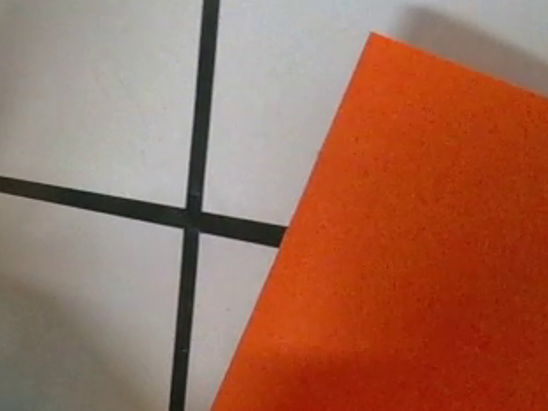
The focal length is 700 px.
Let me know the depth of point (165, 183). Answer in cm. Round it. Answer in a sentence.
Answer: The distance from the camera to point (165, 183) is 13 cm.
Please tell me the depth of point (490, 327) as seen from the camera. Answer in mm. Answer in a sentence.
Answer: Relative to the camera, point (490, 327) sits at a depth of 102 mm.
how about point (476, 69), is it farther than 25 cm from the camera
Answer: no
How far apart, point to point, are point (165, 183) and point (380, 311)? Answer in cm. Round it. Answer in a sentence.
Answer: The distance of point (165, 183) from point (380, 311) is about 5 cm.
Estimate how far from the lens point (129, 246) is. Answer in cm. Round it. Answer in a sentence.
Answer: The range from the camera to point (129, 246) is 14 cm.
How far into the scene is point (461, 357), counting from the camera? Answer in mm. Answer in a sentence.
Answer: In this image, the depth of point (461, 357) is roughly 104 mm.
